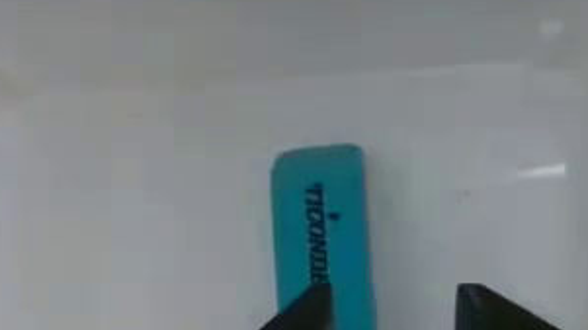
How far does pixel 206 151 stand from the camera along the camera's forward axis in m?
0.174

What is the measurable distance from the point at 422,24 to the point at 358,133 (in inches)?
1.25

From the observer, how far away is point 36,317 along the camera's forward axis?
0.175 meters

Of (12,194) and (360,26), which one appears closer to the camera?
(360,26)

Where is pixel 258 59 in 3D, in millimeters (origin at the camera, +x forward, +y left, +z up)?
(163, 9, 26)

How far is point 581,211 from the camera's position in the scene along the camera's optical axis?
0.147 m

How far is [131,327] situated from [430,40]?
0.107 metres

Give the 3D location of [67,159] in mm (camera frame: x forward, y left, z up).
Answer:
(183, 63, 1)

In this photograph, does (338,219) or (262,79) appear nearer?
(338,219)

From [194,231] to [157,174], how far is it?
0.77 inches

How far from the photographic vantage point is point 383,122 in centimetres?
16.3

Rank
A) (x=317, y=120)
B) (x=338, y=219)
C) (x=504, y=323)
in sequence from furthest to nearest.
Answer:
(x=317, y=120) → (x=338, y=219) → (x=504, y=323)

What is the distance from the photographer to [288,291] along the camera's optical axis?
0.479 ft

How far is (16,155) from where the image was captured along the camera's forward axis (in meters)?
0.185

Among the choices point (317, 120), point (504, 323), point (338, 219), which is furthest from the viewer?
point (317, 120)

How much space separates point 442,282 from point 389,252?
0.015 m

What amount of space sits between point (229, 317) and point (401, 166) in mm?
58

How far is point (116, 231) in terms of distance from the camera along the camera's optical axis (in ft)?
0.574

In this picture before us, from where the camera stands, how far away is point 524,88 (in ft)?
0.508

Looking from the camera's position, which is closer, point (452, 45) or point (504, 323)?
point (504, 323)

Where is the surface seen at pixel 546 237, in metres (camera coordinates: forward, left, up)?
(0.148, -0.061, -0.017)

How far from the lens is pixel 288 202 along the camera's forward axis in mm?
149

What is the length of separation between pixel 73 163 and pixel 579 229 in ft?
0.445
